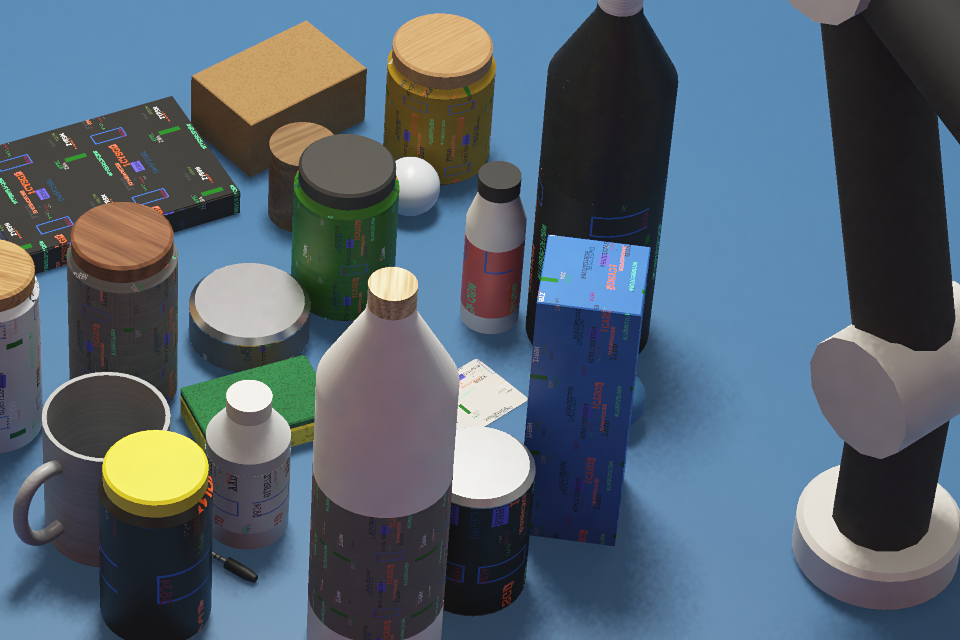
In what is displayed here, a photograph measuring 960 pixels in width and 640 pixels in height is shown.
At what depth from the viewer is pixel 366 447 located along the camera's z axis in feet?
7.706

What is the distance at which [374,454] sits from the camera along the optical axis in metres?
2.351

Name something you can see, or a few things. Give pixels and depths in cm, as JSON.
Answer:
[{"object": "bottle", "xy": [249, 468], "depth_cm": 252.3}, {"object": "box", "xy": [583, 385], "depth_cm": 249.8}]

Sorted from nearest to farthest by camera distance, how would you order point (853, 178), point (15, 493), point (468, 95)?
point (853, 178) < point (15, 493) < point (468, 95)

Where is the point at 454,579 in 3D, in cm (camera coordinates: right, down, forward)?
(-1.7, 16.9, 251.6)

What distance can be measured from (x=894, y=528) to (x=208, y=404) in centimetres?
47.5

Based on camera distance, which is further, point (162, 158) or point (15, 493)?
point (162, 158)

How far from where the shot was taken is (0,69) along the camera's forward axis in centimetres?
292.6

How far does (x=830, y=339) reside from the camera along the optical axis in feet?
8.071

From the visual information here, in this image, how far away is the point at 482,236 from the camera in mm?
2682

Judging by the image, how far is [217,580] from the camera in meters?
2.553

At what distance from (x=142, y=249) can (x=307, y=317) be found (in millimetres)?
171

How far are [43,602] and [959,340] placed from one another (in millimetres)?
619

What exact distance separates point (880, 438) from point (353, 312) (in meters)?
0.443

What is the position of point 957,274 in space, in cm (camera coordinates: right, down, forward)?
(34.8, -3.3, 281.6)

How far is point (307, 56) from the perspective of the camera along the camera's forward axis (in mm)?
2876

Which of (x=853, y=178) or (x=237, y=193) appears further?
(x=237, y=193)

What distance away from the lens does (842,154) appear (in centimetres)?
239.3
